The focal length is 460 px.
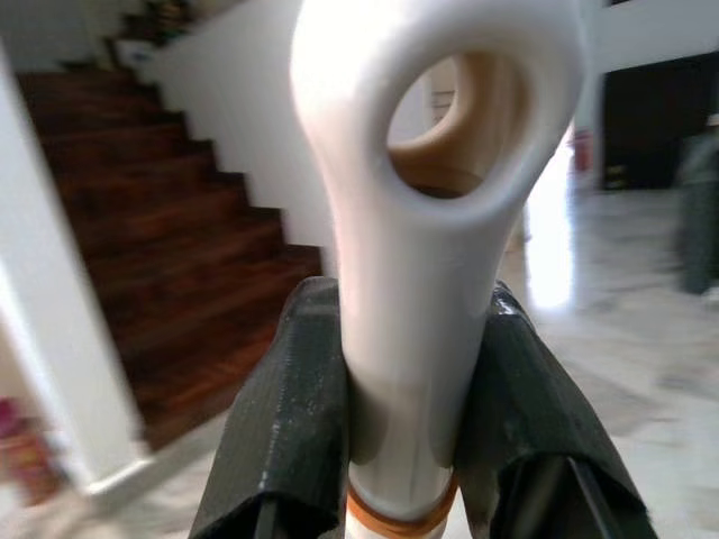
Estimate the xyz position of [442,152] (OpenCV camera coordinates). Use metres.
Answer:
(0.011, -0.016, 0.063)

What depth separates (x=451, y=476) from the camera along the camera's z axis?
0.078 m

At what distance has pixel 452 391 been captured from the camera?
2.60 inches

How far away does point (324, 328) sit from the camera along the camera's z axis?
72 millimetres

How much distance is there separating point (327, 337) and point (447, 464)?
0.095 ft

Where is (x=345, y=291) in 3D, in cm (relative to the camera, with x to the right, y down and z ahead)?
(-0.3, 0.3, 6.1)

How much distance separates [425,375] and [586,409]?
0.033 metres

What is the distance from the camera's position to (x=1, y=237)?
35.99 inches

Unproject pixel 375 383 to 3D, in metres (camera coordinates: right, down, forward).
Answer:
(0.002, 0.017, 0.065)

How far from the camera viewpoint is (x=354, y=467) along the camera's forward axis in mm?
77

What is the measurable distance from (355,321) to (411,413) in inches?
0.70

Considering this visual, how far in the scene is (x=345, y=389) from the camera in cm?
6.6

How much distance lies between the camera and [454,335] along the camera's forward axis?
0.198 feet

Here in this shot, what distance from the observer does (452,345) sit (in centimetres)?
6.1

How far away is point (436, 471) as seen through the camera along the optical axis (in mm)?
75
